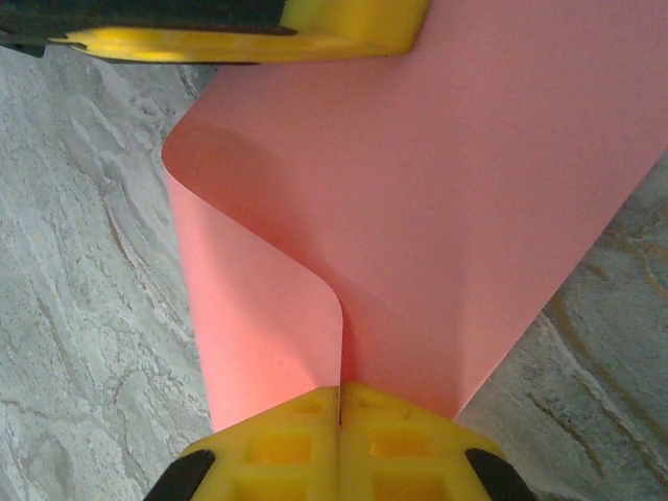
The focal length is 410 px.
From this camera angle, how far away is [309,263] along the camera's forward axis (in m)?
0.101

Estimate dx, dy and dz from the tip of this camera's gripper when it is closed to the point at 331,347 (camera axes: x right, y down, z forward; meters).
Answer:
(-0.002, -0.012, 0.005)

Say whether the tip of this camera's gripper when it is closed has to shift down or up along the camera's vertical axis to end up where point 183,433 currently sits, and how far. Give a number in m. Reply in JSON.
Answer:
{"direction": "down", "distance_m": 0.022}

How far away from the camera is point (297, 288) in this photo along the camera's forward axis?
102mm

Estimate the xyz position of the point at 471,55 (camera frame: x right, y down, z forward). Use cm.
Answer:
(2.7, -3.8, 7.9)

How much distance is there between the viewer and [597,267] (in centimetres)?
7.3

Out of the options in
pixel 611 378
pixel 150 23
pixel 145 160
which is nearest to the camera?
pixel 150 23

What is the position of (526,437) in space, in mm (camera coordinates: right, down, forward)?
(38, 37, 81)

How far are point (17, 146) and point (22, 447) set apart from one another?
0.131 m

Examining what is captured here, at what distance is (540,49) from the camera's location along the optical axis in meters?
0.074

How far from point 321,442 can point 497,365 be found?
0.039 metres

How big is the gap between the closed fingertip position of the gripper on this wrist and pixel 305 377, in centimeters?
1.3

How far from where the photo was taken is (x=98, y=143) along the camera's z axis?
141 millimetres

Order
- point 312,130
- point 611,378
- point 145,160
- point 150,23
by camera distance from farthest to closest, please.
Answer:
point 145,160
point 312,130
point 611,378
point 150,23

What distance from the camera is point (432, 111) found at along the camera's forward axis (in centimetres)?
8.4

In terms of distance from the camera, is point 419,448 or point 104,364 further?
point 104,364

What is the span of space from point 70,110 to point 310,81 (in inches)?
4.12

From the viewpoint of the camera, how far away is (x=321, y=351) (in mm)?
100

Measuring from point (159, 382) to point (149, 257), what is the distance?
4.1cm

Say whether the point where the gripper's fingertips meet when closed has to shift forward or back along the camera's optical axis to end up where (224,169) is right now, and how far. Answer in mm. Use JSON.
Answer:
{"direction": "forward", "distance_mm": 18}

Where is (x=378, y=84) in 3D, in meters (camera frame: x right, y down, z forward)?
(0.009, -0.036, 0.089)

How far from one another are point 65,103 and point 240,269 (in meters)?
0.103

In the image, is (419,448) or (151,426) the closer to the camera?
(419,448)

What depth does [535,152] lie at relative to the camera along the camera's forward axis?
0.248 feet

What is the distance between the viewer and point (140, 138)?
0.130m

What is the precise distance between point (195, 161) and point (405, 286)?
69 mm

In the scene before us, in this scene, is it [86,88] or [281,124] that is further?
[86,88]
